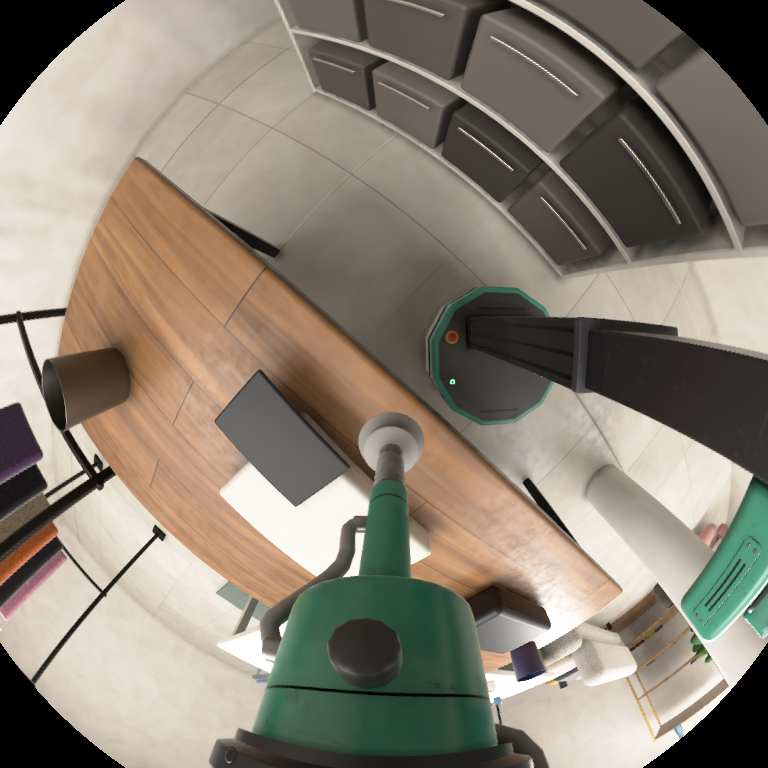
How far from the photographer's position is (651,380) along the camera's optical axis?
205 mm

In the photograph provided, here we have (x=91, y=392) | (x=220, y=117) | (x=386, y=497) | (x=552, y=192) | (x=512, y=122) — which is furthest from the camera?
(x=220, y=117)

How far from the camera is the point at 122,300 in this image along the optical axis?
383mm

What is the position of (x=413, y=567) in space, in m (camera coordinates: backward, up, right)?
(-0.487, -0.378, 0.061)

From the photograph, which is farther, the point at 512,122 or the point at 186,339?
the point at 512,122

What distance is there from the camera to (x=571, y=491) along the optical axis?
54.98 inches

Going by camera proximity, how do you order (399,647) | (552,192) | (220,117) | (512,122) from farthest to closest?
(220,117)
(552,192)
(512,122)
(399,647)

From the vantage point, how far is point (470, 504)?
445 millimetres

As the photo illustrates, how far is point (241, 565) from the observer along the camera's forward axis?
519 mm

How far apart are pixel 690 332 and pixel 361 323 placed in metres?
2.332

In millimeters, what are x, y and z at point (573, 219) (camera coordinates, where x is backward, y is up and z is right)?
(-728, 600, 692)

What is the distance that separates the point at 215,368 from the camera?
16.02 inches

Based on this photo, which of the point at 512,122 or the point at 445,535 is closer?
the point at 445,535

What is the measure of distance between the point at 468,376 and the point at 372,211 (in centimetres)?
84.8

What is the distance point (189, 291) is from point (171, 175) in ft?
5.461

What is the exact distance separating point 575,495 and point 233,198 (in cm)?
265.9

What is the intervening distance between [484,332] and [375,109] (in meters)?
1.282

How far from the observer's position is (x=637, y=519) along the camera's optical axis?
0.892m

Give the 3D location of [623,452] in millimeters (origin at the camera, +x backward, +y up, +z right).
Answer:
(-1328, -453, 1585)

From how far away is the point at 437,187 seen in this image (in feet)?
3.484

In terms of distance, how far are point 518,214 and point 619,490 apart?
5.131 ft

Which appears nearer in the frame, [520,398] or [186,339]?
[186,339]

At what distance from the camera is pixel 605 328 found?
0.319 metres
